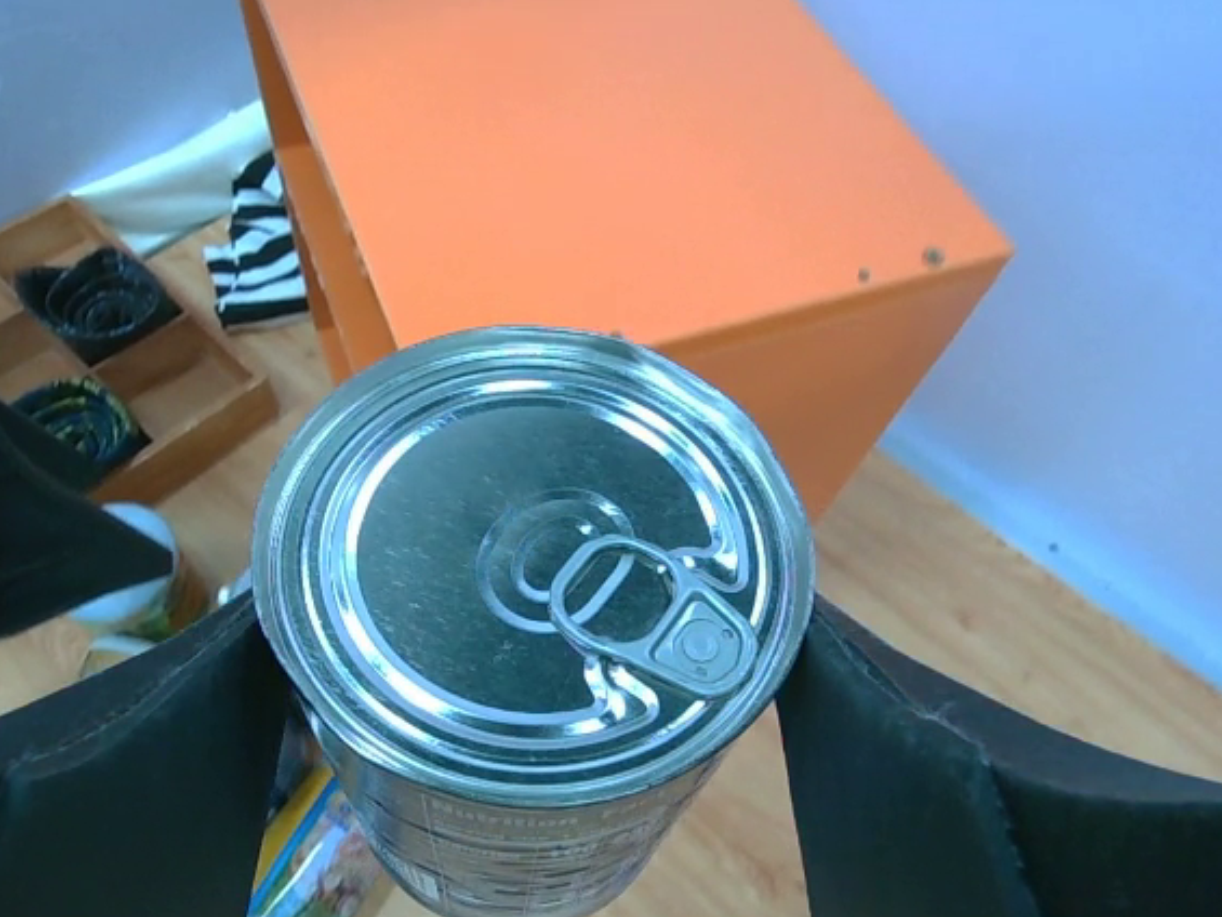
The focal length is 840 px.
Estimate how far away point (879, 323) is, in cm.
32.9
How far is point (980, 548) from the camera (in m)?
0.668
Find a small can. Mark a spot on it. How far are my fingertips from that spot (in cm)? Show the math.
Where the fingertips would meet: at (538, 605), depth ≈ 14.9 cm
Small can: at (530, 569), depth ≈ 12.5 cm
Ahead = object depth - fingertip depth = 12.5 - 14.9 = -2.4 cm
Right of the fingertips ≈ 0.0 cm
Down from the fingertips ≈ -0.8 cm
Total distance = √(ahead² + right² + down²) = √((-2.4)² + 0.0² + (-0.8)²) = 2.5 cm
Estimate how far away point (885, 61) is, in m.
0.540
